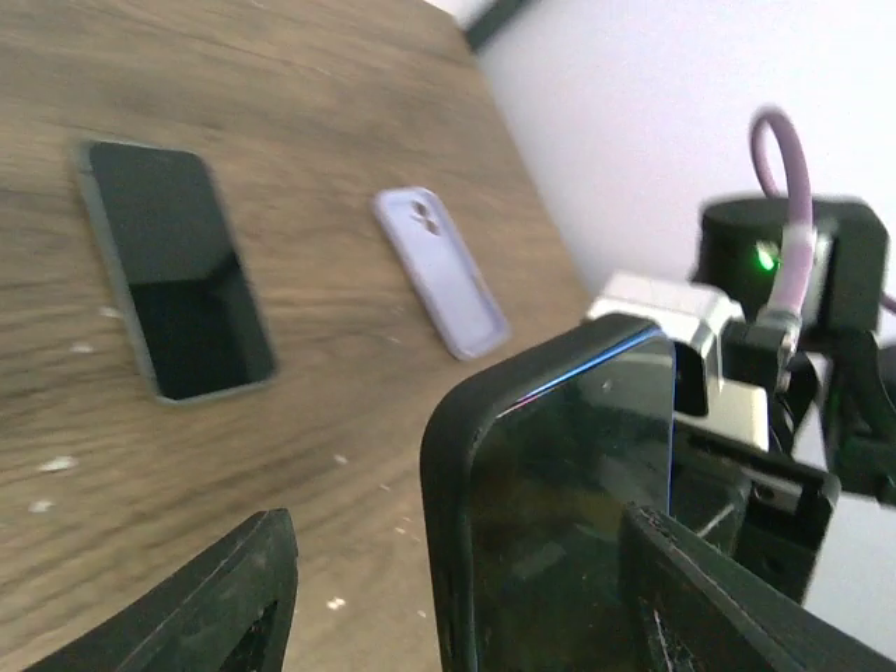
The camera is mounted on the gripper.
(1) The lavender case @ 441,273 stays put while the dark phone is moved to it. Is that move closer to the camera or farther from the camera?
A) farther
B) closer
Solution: A
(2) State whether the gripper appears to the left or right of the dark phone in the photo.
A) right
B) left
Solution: A
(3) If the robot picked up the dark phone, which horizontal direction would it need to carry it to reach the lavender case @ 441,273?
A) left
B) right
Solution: B
